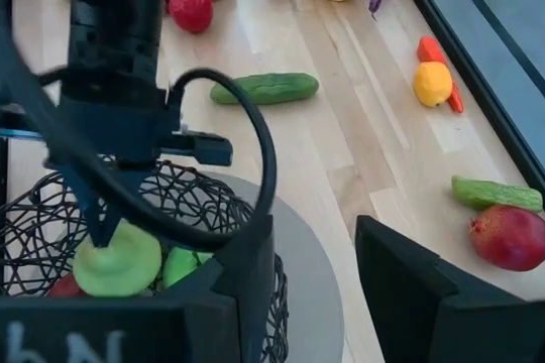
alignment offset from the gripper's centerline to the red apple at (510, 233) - right 25.9 cm; down 13.7 cm
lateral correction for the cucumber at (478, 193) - right
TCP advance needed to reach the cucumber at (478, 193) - 30.4 cm
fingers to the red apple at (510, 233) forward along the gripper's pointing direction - 23.6 cm
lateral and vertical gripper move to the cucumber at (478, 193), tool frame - right 25.6 cm; down 11.4 cm
